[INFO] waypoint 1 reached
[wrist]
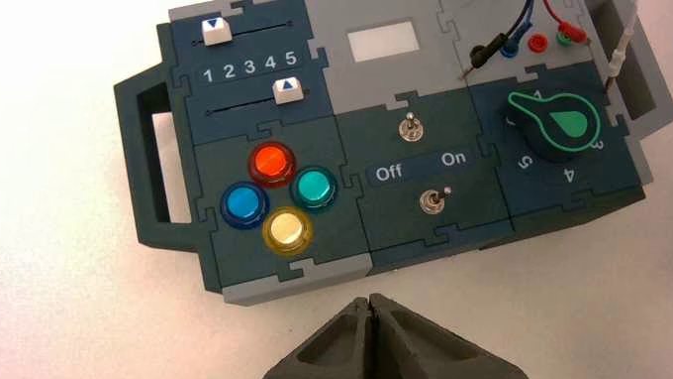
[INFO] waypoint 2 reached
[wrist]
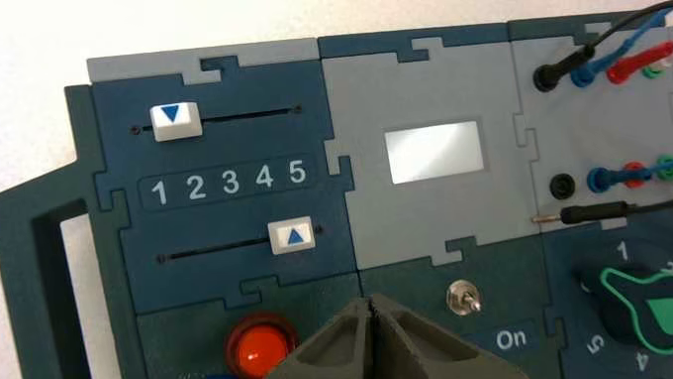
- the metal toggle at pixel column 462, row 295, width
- 0.7 inches
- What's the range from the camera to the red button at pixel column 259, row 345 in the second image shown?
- 7.2 inches
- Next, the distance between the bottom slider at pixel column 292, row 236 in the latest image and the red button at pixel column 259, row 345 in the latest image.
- 1.9 inches
